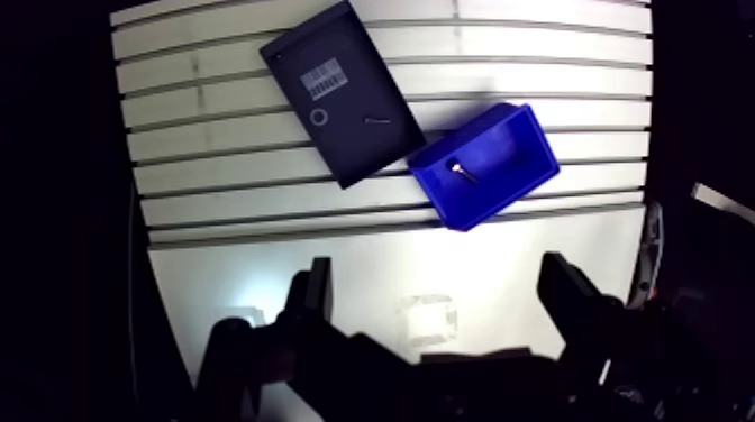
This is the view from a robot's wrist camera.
- Quick check: width of the rectangular open-topped blue plastic bin @ x=489, y=163? I need it in meters. Digits only.
= 0.116
- I want to know how far the white barcode label @ x=324, y=80 is from the camera. I need it in meters. Digits only.
= 0.526
- What's the range from the camera to the rectangular open-topped blue plastic bin @ x=489, y=163? I need it in meters. Digits only.
= 0.581
